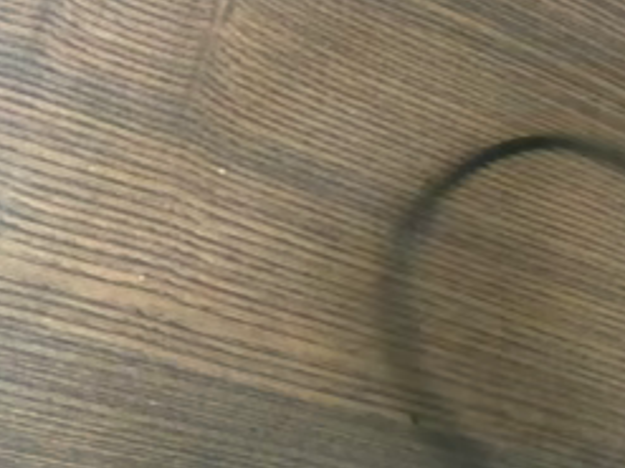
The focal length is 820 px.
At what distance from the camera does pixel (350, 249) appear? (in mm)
about 220 millimetres

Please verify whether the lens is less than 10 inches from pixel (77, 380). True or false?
true

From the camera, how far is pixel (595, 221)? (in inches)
about 9.5 inches

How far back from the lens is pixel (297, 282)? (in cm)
about 21.6 centimetres

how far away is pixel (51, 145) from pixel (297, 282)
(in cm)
about 6.9 centimetres

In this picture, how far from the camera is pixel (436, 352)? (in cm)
about 22.9 centimetres

